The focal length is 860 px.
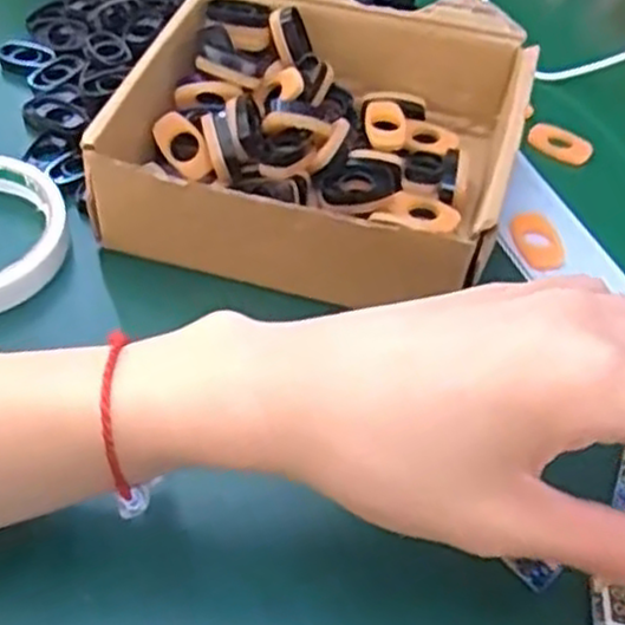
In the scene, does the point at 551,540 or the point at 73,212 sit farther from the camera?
the point at 73,212

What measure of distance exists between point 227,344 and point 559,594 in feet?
0.460

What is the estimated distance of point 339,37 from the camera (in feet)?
1.406

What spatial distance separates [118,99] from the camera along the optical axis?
36.4cm

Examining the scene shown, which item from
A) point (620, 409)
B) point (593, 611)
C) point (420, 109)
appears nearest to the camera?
point (620, 409)

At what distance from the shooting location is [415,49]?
0.426 metres

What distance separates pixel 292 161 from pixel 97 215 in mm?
89

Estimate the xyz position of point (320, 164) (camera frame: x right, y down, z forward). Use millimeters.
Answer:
(4, -67, 395)

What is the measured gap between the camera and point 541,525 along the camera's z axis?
0.232 m

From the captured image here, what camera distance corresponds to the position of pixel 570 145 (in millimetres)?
452

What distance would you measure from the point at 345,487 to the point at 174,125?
222 mm

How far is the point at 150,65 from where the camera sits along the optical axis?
38.1cm

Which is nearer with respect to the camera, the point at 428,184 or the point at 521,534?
the point at 521,534

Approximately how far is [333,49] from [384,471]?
0.270 m

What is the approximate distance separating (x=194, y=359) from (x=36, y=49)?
297mm

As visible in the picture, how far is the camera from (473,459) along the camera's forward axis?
224 millimetres

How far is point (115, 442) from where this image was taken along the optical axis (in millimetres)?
231

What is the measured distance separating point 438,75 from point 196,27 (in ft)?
0.398

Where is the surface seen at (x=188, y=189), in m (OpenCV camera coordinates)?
(-0.048, -0.048, 0.335)

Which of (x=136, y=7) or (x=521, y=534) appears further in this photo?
(x=136, y=7)

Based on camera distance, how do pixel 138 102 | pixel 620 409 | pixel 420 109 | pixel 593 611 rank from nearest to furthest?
1. pixel 620 409
2. pixel 593 611
3. pixel 138 102
4. pixel 420 109

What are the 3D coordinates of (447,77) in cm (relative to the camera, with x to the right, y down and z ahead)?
(6.7, -11.7, 43.4)

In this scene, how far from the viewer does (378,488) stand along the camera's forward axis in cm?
22.9
